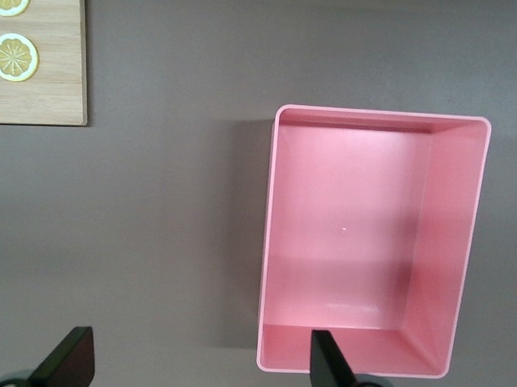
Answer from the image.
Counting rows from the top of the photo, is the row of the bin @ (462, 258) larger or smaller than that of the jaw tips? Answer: smaller
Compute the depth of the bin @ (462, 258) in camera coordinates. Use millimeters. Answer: 444
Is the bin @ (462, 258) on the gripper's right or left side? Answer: right
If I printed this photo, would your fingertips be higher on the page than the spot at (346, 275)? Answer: no
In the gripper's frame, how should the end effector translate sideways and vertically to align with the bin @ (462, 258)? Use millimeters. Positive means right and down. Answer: [295, 41]
